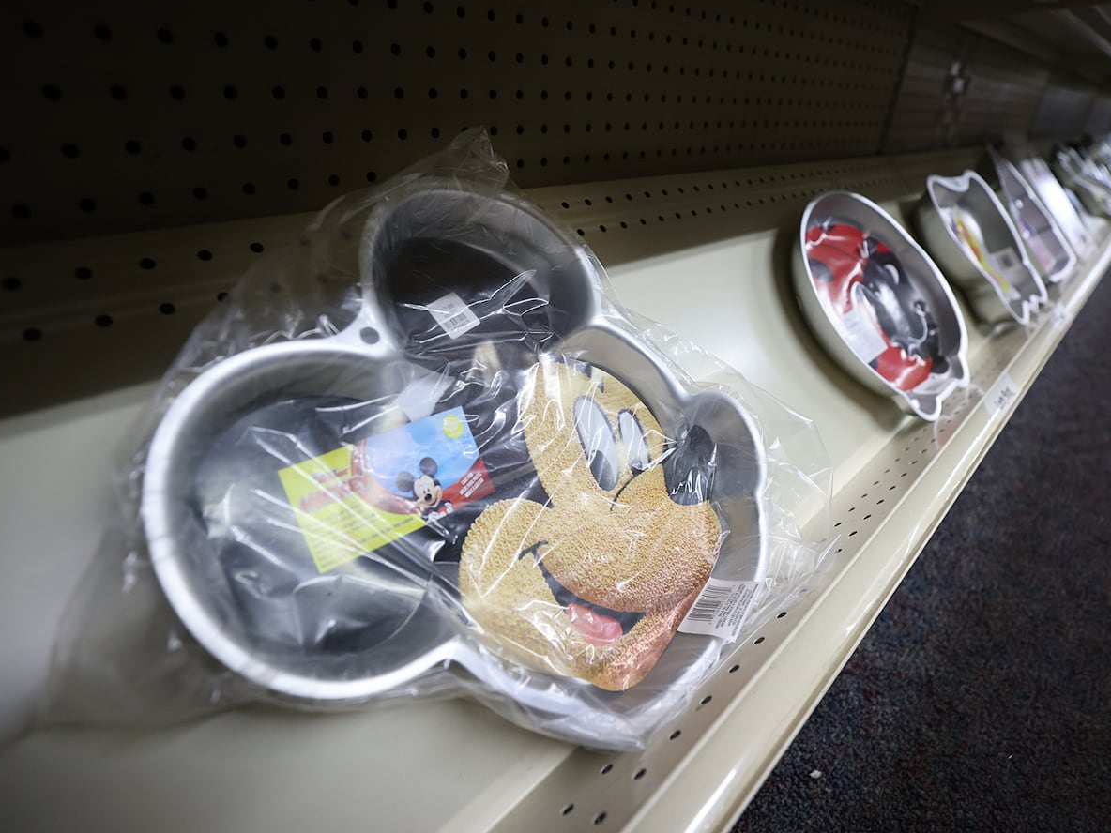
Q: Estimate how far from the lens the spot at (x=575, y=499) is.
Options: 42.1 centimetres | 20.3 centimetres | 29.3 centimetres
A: 42.1 centimetres
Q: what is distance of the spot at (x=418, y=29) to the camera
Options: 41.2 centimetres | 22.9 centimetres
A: 41.2 centimetres
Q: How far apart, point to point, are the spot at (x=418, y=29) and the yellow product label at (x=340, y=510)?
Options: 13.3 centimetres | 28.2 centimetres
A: 28.2 centimetres
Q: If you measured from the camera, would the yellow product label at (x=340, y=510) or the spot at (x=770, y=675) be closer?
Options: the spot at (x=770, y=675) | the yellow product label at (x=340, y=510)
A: the yellow product label at (x=340, y=510)
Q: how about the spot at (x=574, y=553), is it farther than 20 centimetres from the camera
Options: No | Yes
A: Yes
